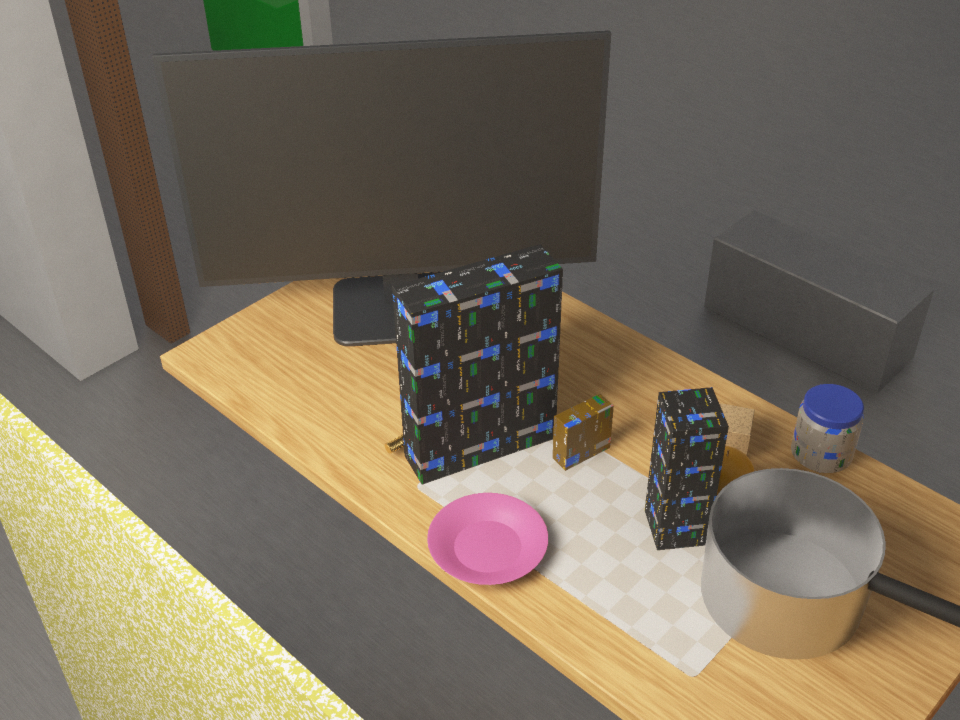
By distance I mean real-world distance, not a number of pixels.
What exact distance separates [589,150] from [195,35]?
133.99 inches

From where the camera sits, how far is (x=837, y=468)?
1.570m

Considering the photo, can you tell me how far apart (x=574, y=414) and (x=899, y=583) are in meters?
0.465

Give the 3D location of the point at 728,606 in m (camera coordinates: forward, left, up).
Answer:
(1.352, -0.288, -0.286)

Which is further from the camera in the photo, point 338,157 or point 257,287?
point 257,287

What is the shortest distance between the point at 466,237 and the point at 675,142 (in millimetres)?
2388

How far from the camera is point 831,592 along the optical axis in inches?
55.95

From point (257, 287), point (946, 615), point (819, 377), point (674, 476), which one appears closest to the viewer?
point (946, 615)

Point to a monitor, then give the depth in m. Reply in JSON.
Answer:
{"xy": [386, 160], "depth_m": 1.683}

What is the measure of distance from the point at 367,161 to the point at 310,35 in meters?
1.189

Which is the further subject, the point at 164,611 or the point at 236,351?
the point at 236,351

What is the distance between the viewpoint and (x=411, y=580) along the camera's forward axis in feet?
8.397

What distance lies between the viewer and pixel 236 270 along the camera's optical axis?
5.845ft

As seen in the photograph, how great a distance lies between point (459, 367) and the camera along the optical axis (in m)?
1.469

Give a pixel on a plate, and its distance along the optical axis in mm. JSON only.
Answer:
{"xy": [487, 538], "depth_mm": 1492}

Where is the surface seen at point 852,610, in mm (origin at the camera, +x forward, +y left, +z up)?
(1316, -421, -283)

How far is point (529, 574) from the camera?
4.770ft

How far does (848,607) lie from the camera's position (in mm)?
1304

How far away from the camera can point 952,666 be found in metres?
1.345
